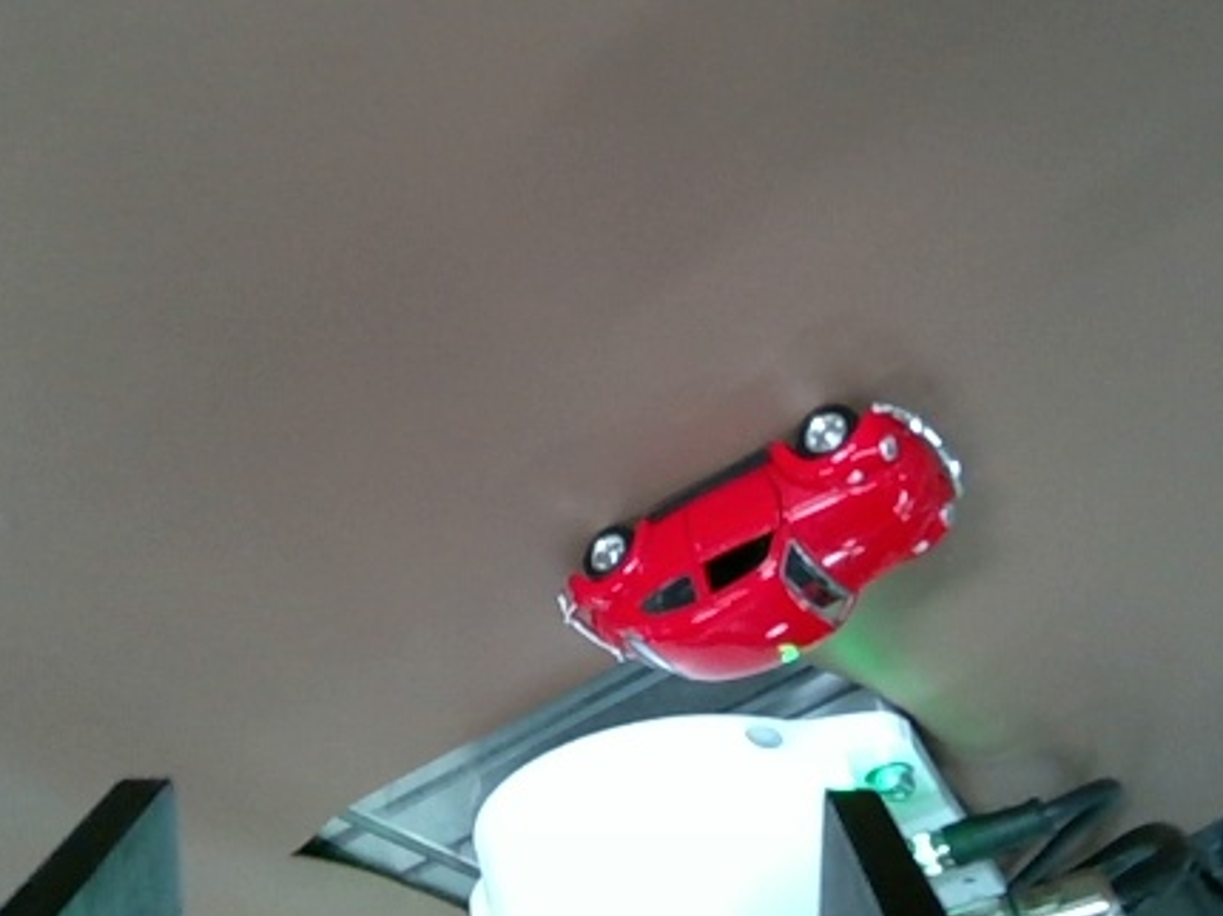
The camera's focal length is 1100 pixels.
How wide is the toy at column 740, row 570 from the gripper's point of view (centimeters)? Answer in JSON. Answer: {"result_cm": 5.1}
What length does the toy at column 740, row 570 have (centimeters)? Answer in JSON. Answer: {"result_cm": 10.6}
Work out how far the toy at column 740, row 570 is from the camera's viewpoint. Answer in centimeters. Answer in JSON. Answer: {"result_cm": 27.5}
